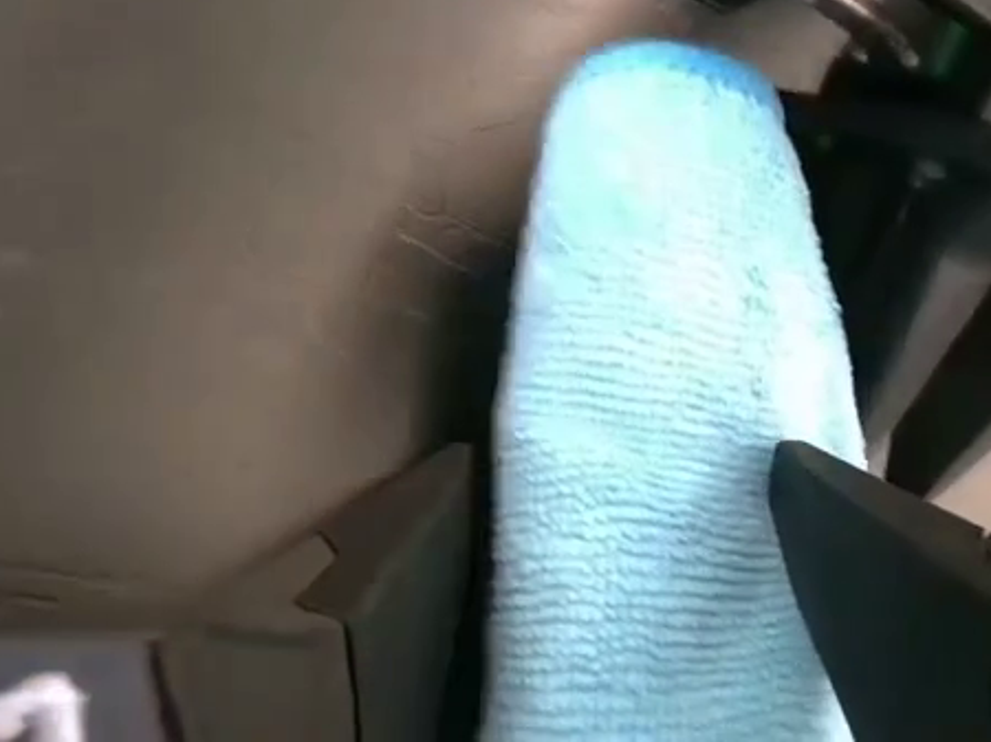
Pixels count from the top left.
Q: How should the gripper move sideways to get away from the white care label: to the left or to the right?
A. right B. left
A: A
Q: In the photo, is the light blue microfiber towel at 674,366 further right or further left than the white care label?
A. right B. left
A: A
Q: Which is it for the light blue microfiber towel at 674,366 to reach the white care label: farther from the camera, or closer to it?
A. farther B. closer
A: B
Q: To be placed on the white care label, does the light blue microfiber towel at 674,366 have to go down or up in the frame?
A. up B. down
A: B
